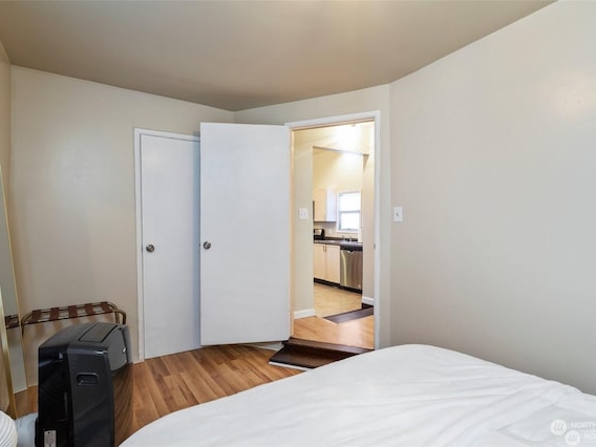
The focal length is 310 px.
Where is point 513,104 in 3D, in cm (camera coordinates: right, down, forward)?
(117, -64, 170)

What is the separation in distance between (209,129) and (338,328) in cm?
231

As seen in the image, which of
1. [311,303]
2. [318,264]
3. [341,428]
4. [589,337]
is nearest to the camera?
[341,428]

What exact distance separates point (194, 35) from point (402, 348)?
1975 millimetres

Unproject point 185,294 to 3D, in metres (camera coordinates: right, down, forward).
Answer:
(-1.01, 0.64, 2.80)

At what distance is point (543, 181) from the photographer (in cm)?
159

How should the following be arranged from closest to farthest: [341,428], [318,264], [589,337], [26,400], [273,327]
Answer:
[341,428] < [589,337] < [26,400] < [273,327] < [318,264]

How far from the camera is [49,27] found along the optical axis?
1701 mm

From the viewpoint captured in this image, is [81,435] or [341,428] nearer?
[341,428]

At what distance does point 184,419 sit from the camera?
33.8 inches

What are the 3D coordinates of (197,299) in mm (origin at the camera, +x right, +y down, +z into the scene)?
(-919, 697, 2860)

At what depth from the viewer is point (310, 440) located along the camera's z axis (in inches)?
30.3

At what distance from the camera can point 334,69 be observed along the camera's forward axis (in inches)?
86.5

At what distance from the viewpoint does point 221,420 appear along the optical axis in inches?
33.3

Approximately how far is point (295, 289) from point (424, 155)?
2.05 metres

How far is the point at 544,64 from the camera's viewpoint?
62.1 inches

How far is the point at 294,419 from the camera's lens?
849mm

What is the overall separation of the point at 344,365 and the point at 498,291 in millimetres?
1136

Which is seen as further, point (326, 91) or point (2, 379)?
point (326, 91)

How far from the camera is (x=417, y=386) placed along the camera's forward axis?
3.35 ft

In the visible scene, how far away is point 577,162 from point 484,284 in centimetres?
78

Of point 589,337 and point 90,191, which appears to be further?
point 90,191

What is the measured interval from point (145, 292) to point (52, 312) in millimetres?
621
